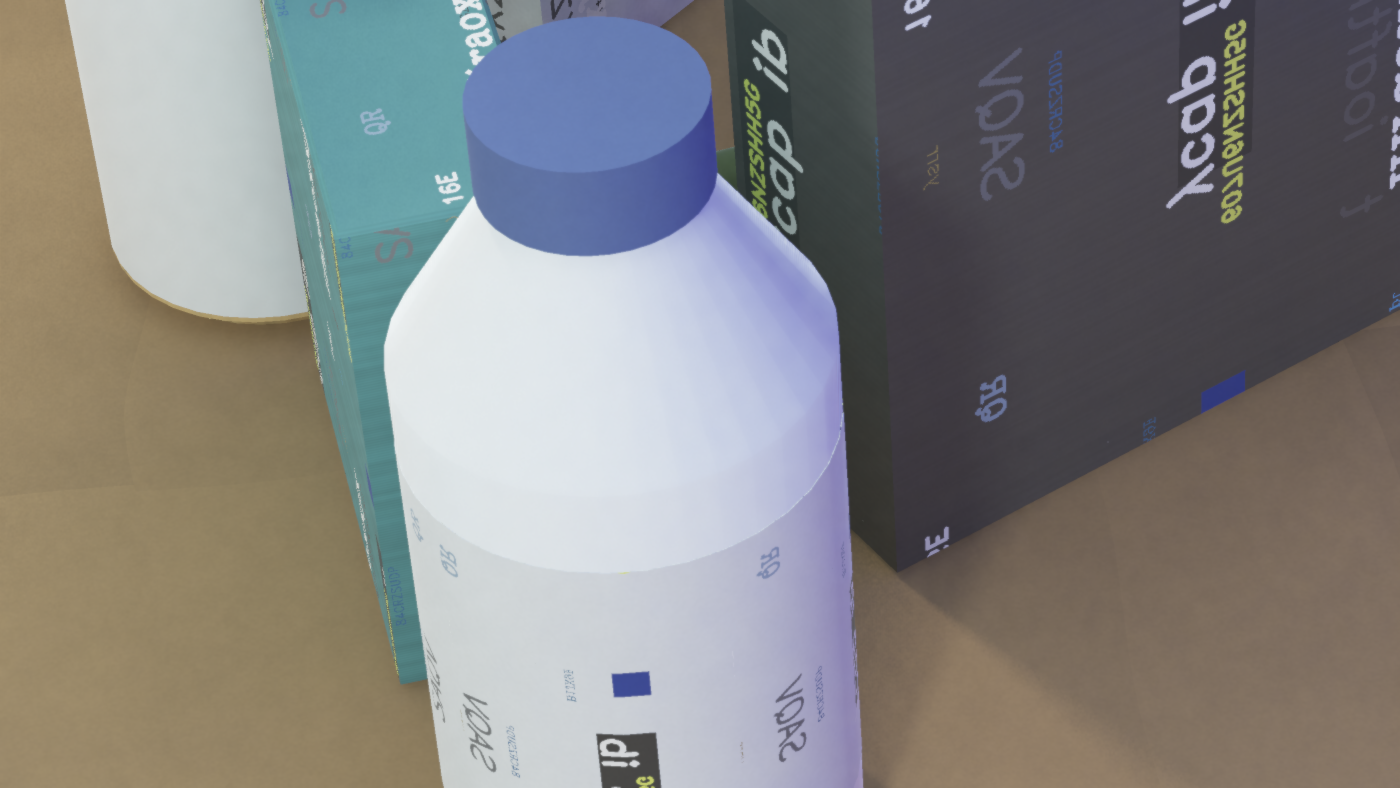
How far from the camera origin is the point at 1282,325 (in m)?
0.699

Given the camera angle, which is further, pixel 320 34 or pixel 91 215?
pixel 91 215

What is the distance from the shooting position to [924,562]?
681mm

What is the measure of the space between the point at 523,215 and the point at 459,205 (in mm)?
60

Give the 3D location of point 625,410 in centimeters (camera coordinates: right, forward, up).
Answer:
(-0.9, 56.1, -0.2)

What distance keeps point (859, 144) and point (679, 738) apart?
89 millimetres

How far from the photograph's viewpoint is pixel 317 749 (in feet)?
2.165

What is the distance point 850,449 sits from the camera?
2.211 ft

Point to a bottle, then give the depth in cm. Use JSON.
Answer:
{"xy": [623, 445], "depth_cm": 56.2}

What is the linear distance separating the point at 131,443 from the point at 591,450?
6.50 inches

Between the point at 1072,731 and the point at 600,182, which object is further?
the point at 1072,731

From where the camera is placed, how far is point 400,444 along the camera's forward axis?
22.97 inches

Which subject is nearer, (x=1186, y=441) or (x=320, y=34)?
(x=320, y=34)

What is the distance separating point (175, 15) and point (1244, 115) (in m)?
0.157

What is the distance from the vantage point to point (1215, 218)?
0.675 m

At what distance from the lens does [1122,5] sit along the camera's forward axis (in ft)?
2.091

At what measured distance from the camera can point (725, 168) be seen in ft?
2.394

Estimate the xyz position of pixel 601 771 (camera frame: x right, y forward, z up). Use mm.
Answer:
(-13, 596, -48)
